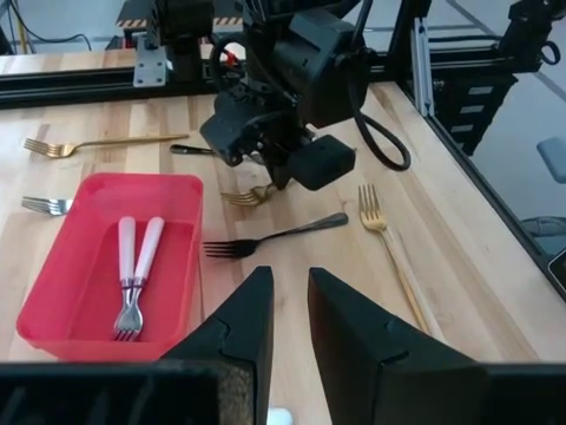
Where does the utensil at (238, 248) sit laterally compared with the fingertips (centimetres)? 3.1 left
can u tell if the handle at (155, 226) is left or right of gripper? left
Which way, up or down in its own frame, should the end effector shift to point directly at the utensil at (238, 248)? down
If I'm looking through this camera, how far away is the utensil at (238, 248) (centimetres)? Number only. 41.9
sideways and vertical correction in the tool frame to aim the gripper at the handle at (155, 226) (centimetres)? 12.5 left, then 10.1 down
